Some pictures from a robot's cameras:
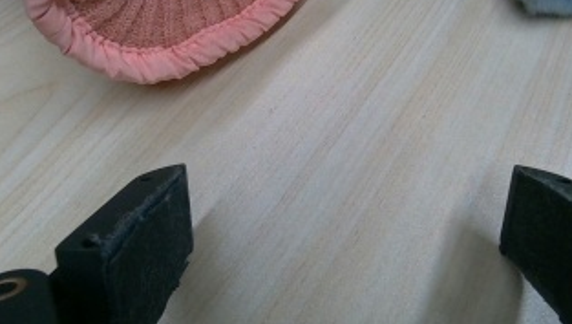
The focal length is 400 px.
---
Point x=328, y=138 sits 119 mm from the camera.
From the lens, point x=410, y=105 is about 123 mm away.
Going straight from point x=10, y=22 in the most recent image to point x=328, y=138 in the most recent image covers 123 mm.
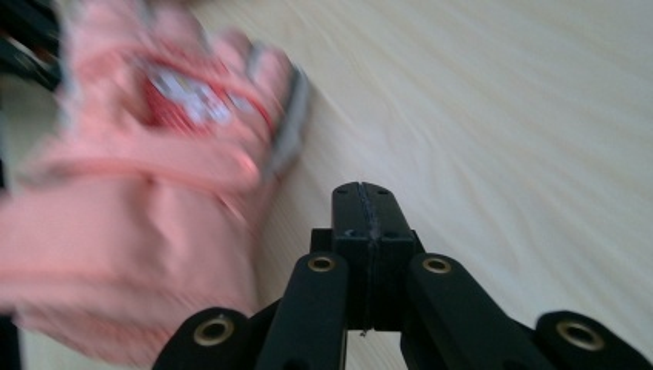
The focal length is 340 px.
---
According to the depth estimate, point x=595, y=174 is 189 mm from the camera.
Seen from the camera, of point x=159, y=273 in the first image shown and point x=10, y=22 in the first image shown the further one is point x=10, y=22 in the first image shown.
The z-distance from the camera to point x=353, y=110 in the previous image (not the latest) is 123 mm.
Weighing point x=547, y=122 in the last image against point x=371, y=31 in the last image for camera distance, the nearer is point x=547, y=122 in the last image.
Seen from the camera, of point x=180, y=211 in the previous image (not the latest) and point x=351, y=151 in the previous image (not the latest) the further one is point x=351, y=151 in the previous image (not the latest).
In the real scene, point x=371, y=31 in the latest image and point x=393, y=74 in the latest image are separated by 54 mm, point to point.
